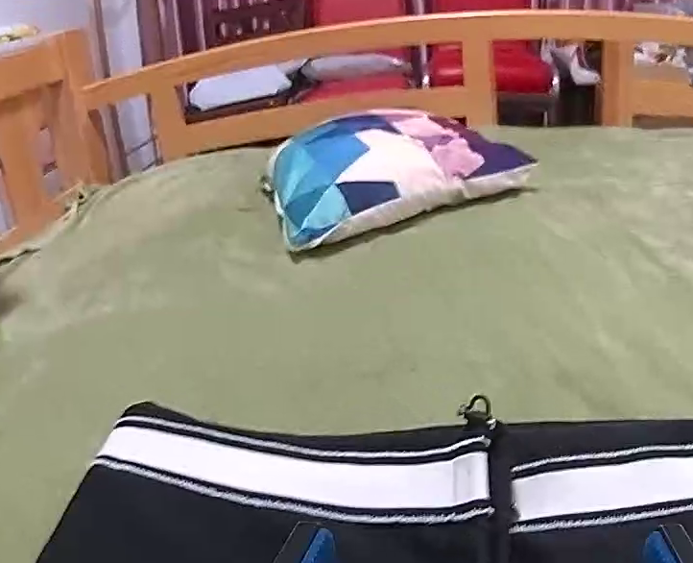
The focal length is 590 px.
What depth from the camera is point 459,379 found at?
460 mm

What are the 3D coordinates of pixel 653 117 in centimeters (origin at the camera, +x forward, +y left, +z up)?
(107.0, -60.2, 36.0)

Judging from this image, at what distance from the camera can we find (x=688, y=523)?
260mm

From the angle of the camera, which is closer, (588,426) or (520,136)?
(588,426)

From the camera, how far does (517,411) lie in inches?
16.29

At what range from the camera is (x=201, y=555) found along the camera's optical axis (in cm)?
32.4

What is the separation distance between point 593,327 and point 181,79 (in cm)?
101.8

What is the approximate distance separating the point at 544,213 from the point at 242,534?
579 mm

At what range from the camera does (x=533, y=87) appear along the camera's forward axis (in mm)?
1811

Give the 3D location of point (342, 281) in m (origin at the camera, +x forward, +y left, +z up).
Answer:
(0.655, 0.005, 0.000)

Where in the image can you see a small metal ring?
(476, 406)

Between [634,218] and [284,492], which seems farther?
[634,218]

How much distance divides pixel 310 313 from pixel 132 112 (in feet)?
7.279

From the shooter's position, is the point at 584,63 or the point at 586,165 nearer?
the point at 586,165

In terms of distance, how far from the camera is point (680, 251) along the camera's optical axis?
1.987 feet

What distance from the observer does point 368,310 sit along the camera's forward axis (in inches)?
23.12

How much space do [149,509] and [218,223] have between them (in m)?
0.612

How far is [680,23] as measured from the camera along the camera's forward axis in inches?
37.54
